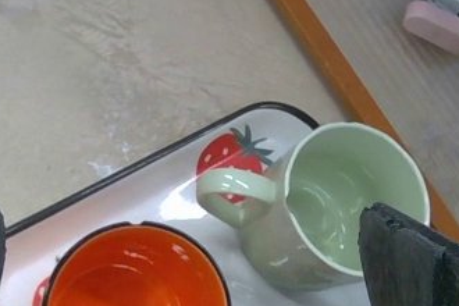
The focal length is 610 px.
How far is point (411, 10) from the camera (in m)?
0.464
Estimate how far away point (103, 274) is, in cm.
34.0
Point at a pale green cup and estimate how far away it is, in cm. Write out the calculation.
Location: (347, 170)
Edge pixels: (242, 241), (421, 172)
Apparent size = √((421 - 242)² + (241 - 172)²) = 192 px
Actual size ≈ 11.3 cm
Depth = focal length × actual size / apparent size = 610 × 11.3 / 192 = 35.9 cm
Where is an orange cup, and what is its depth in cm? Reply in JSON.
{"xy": [138, 296], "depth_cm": 35.3}
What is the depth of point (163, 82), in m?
0.421
